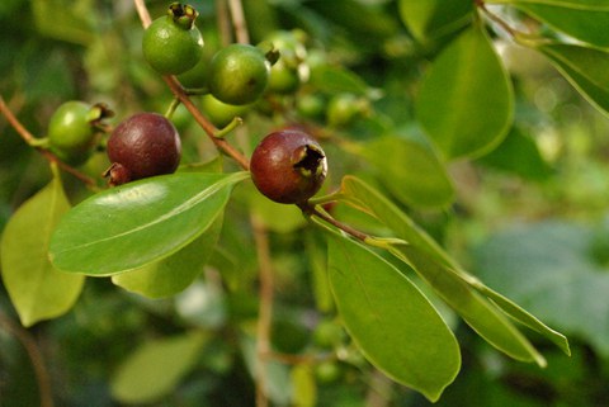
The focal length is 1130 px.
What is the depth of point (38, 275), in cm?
38.5
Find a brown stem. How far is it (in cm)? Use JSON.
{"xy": [333, 221], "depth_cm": 30.8}
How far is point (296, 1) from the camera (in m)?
0.57
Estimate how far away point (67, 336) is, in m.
0.67
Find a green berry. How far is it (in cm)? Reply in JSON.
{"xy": [75, 131], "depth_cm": 35.9}
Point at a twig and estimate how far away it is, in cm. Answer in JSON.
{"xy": [264, 310], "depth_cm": 51.5}
